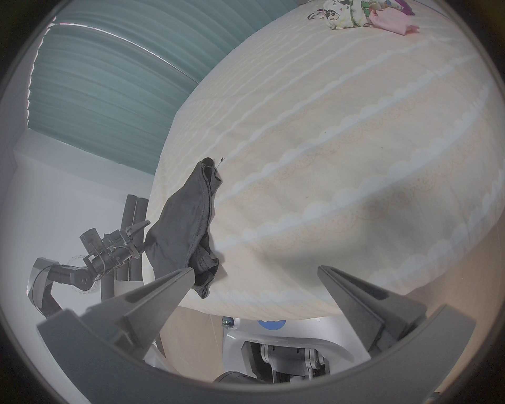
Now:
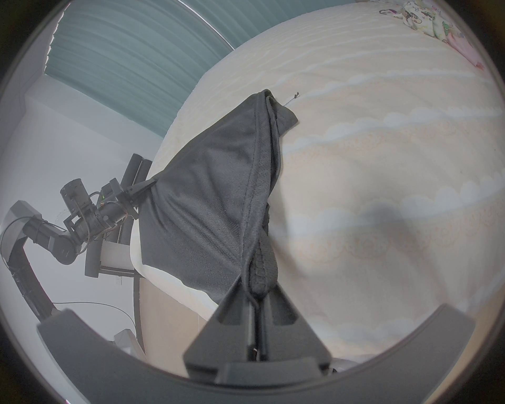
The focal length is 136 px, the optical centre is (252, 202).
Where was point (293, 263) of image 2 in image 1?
[220, 263]
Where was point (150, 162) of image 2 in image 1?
[145, 200]
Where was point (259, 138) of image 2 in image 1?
[201, 198]
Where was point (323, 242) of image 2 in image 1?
[228, 252]
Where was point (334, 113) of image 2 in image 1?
[237, 173]
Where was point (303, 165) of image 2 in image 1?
[221, 212]
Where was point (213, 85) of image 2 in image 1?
[182, 134]
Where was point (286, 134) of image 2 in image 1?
[217, 191]
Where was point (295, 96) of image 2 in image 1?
[221, 160]
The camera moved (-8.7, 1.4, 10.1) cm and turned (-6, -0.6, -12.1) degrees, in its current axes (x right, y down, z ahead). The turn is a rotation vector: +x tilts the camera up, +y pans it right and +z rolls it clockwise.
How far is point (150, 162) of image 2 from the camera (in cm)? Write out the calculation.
Match in image 1: (145, 200)
Lens distortion: too large to triangulate
Depth ≈ 164.9 cm
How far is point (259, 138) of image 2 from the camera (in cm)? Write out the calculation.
Match in image 1: (201, 198)
Lens distortion: small
Corrected for the turn = (201, 198) rotated by (6, 0.6, 12.1) degrees = (205, 173)
Shift in x = 205 - 259 = -54 px
Pixels from centre = 205 - 252 = -47 px
Depth = (focal length · move right - pixels from centre · move ahead) / shift = (136 · (-8.7) - (-47) · 10.1) / (-54) = (-1183.2 - (-474.7)) / (-54) = -708.5 / (-54) = 13.1 cm
